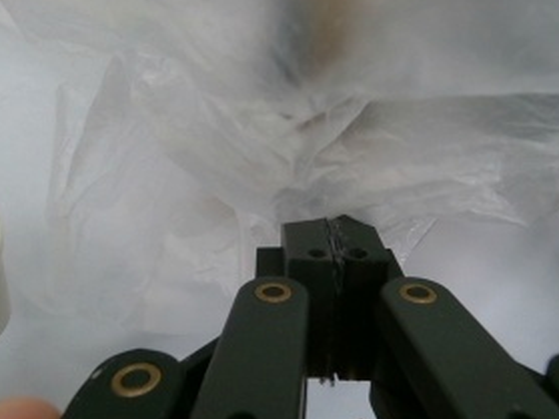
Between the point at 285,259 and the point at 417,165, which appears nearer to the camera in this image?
the point at 285,259

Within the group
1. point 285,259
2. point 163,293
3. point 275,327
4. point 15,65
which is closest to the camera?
point 275,327

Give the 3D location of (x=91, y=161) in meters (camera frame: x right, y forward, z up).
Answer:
(-0.084, 0.192, 0.021)

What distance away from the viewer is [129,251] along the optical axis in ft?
0.56

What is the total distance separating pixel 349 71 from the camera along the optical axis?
0.11 meters

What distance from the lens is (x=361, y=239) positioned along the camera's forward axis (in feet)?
0.31

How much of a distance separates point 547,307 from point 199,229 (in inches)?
7.33

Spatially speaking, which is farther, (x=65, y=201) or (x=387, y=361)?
(x=65, y=201)

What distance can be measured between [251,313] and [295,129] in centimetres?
6.3

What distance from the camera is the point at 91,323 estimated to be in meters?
0.15

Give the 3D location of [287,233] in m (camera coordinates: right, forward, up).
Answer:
(0.002, 0.096, -0.005)

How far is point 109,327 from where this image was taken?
0.483ft

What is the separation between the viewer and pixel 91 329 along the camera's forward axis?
0.485 ft

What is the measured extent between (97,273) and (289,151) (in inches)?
3.63

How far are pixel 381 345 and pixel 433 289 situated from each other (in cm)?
1.4

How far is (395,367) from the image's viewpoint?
0.07 m

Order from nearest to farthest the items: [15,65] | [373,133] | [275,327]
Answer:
[275,327]
[373,133]
[15,65]

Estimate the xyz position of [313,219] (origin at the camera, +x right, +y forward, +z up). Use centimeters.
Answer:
(0.8, 10.5, -0.2)

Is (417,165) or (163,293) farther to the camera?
(163,293)

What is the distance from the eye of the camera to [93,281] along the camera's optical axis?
0.16 metres

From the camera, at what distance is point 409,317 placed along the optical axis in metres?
0.07

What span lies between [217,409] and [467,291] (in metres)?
0.20
